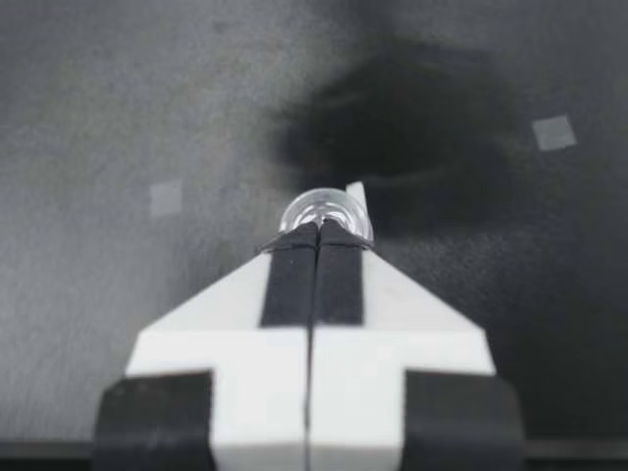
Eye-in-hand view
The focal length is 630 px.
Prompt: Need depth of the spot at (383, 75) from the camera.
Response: The spot at (383, 75) sits about 36.0 cm away.

